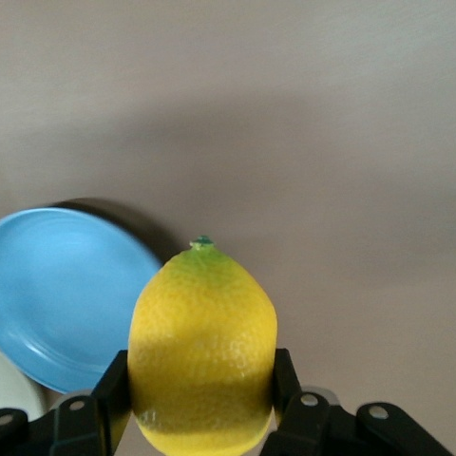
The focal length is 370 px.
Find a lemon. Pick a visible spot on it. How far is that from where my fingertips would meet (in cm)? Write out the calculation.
Where the fingertips would meet: at (203, 363), depth ≈ 16.4 cm
Lemon: at (202, 341), depth ≈ 12.6 cm
Ahead = object depth - fingertip depth = 12.6 - 16.4 = -3.8 cm
Right of the fingertips ≈ 0.2 cm
Down from the fingertips ≈ -2.1 cm
Straight-line distance = √(ahead² + right² + down²) = √((-3.8)² + 0.2² + (-2.1)²) = 4.3 cm
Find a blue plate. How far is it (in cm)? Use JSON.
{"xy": [57, 275], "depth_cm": 33.8}
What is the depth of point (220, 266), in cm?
14.7
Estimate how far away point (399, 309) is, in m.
0.299
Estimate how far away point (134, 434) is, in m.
0.405
